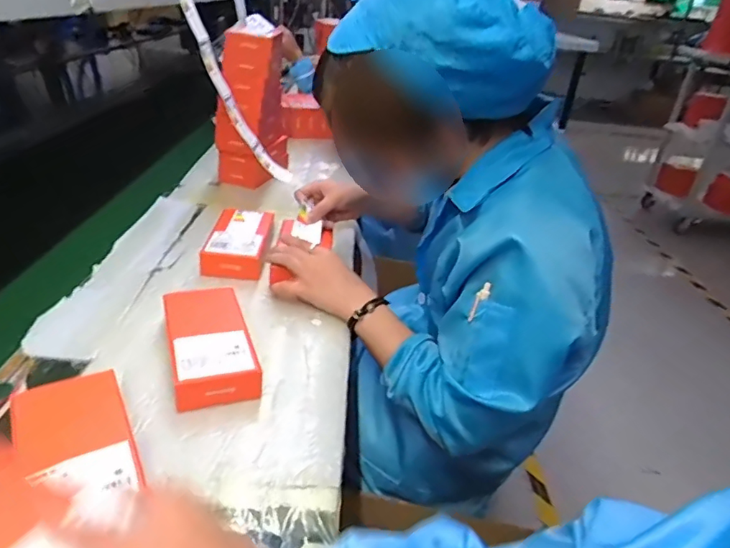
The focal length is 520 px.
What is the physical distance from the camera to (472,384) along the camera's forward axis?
61.5cm

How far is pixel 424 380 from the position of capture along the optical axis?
65.0 centimetres

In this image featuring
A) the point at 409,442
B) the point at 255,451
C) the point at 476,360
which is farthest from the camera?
the point at 409,442

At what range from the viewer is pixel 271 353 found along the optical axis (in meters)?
0.695

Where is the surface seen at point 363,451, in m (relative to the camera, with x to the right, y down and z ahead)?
(-0.003, 0.290, 0.846)

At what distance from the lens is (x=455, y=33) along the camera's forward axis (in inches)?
20.64

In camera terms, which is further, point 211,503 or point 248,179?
point 248,179

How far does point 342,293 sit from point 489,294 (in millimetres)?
250

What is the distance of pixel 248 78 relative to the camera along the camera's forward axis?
1072mm

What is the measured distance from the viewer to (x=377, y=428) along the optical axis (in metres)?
0.829

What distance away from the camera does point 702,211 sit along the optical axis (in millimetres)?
2458

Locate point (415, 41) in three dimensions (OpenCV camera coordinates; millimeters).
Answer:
(53, -244, 545)

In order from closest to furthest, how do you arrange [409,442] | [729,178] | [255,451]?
[255,451] → [409,442] → [729,178]

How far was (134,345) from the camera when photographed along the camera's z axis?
2.202 ft

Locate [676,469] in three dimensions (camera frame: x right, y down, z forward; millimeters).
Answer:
(1191, 749, 1981)

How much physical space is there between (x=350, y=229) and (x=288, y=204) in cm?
20.0

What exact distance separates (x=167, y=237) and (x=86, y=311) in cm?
25.9

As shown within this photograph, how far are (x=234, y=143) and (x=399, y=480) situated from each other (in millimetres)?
798

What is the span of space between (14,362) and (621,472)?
214.0cm

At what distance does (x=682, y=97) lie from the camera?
2.204 m

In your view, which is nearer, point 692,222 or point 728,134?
point 728,134

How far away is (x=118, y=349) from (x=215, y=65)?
0.569 meters

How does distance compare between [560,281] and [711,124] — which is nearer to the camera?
[560,281]
